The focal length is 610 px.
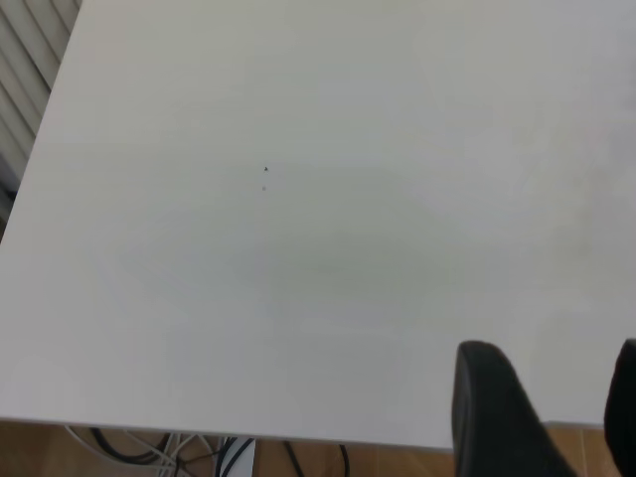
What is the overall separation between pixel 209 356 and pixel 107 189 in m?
0.189

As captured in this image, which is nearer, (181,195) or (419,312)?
(419,312)

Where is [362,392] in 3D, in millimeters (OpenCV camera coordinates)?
(29, 114, 474)

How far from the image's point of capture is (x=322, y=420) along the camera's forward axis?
465 mm

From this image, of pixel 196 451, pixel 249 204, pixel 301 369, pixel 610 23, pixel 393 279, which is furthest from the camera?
pixel 196 451

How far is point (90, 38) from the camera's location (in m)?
0.640

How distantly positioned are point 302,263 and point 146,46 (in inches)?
11.76

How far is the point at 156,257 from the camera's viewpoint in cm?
52.7

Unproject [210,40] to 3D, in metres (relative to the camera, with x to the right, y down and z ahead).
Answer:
(-0.119, -0.214, 0.638)

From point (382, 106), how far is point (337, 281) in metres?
0.191

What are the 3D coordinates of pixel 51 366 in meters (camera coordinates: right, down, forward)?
(-0.216, 0.096, 0.486)

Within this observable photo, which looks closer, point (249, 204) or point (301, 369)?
point (301, 369)

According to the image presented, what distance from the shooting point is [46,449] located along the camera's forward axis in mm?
1200

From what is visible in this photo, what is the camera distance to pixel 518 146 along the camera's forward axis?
57.4 centimetres

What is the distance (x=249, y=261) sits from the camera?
0.524m

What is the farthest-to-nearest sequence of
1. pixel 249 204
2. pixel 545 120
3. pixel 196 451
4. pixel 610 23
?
pixel 196 451, pixel 610 23, pixel 545 120, pixel 249 204

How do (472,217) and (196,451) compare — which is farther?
(196,451)

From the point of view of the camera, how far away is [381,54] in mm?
626

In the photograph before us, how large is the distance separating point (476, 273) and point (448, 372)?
0.296 ft

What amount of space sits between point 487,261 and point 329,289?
0.137 m

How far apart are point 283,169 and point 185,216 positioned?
0.327 feet

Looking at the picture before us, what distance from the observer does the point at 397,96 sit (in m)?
0.602

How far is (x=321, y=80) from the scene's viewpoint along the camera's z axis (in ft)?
2.007
